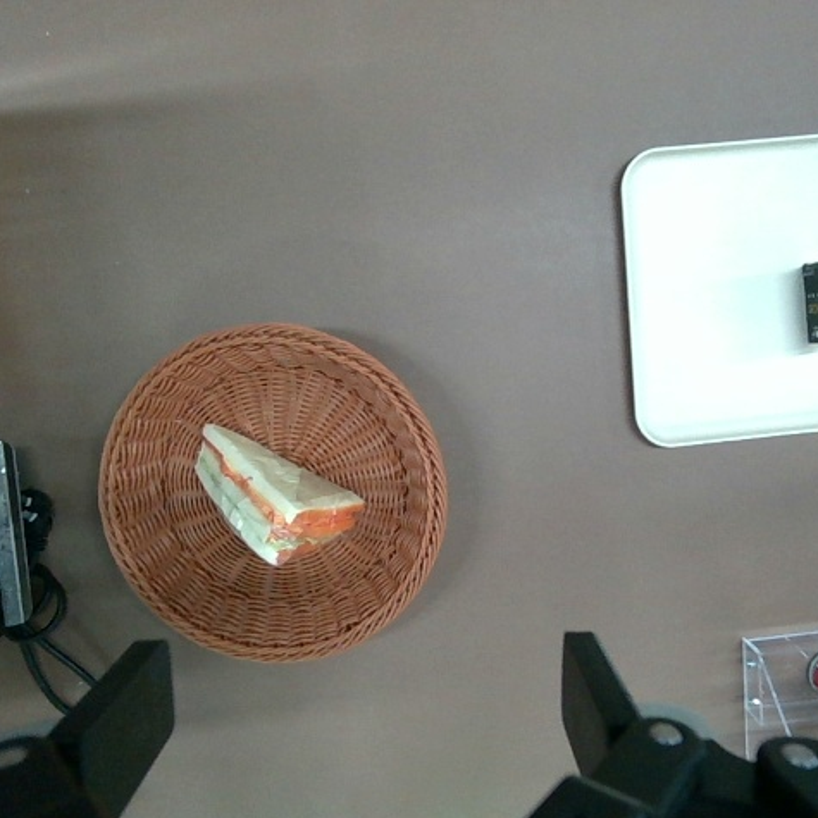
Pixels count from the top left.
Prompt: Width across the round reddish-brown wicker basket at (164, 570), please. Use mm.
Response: 292 mm.

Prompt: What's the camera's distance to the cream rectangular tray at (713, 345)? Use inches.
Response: 24.1 in.

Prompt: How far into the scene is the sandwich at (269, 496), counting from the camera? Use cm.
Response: 50.5 cm.

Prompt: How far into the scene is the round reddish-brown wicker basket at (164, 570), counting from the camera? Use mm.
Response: 588 mm.

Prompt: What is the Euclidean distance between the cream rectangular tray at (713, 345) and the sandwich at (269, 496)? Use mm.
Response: 413 mm.

